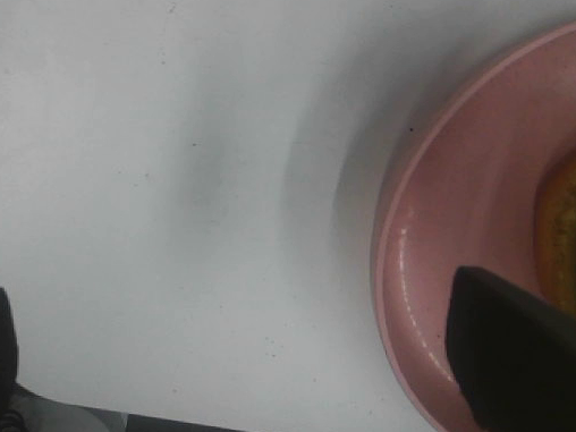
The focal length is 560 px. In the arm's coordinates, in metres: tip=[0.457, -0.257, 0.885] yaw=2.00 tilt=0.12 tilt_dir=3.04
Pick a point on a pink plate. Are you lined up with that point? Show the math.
Pink plate: at (424, 261)
Going straight down, the gripper lands at: (195, 163)
Offset right in the image ~ 0.104 m
Offset up in the image ~ -0.044 m
Image right, in the arm's axes = (cos(yaw), sin(yaw)) = (cos(2.00), sin(2.00)) = (-0.416, 0.909)
Image up, in the arm's axes = (-sin(yaw), cos(yaw)) = (-0.909, -0.416)
Move = offset right * image right + offset up * image up = 0.104 * (-0.416, 0.909) + (-0.044) * (-0.909, -0.416) = (-0.003, 0.113) m
Goal = tip + move = (0.457, -0.257) + (-0.003, 0.113) = (0.454, -0.144) m
Distance to move = sqrt((-0.003)**2 + 0.113**2) = 0.113 m
Lined up (within 0.02 m)? 0.113 >= 0.02, so no
